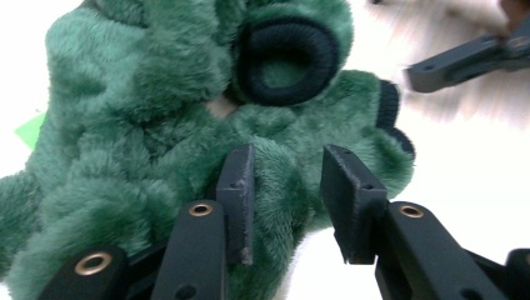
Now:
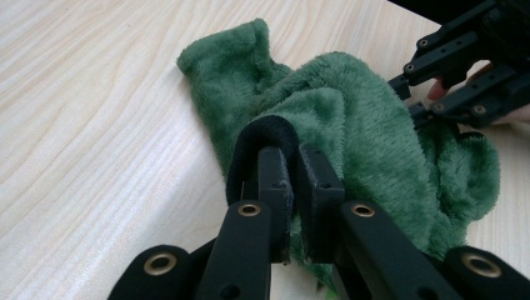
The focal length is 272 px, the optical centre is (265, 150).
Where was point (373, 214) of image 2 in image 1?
on the gripper
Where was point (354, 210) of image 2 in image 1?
on the gripper
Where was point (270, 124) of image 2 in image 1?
moved
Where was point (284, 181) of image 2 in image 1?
on the gripper
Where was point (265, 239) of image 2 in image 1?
on the gripper
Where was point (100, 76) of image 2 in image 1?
out of view
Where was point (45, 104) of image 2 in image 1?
out of view
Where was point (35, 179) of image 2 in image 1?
out of view
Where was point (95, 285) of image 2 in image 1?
out of view
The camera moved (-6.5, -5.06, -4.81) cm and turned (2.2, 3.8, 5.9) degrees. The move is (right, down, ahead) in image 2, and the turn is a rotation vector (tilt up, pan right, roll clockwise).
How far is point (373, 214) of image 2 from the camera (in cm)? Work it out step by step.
Match in image 1: it moves with the camera, so can't triangulate
Depth ~ 7.1 cm
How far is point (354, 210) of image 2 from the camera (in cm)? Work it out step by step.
Match in image 1: it moves with the camera, so can't triangulate
Depth ~ 7.2 cm
